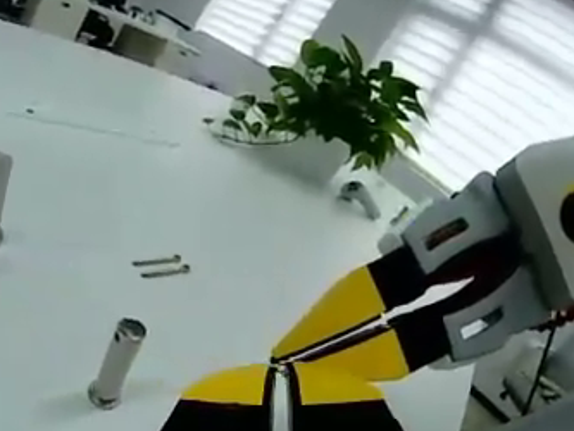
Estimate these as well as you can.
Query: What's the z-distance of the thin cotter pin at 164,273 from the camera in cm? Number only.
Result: 29.1
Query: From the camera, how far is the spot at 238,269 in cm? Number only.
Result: 36.5
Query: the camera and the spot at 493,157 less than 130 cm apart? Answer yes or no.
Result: No
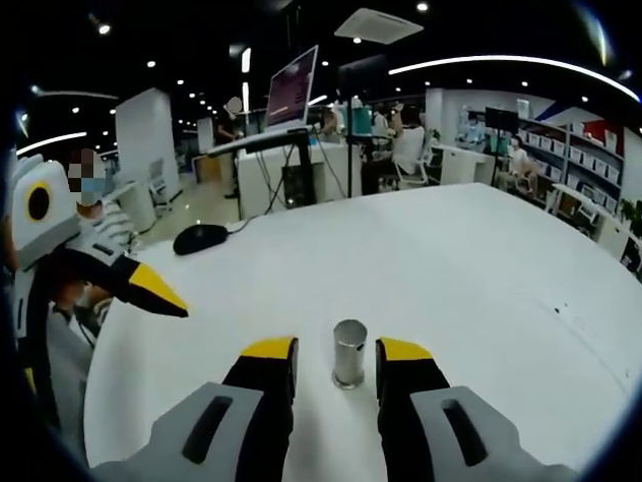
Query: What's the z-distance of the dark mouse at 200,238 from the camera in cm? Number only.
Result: 33.8
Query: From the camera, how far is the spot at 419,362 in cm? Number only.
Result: 7.4
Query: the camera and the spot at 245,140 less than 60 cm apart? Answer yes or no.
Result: Yes
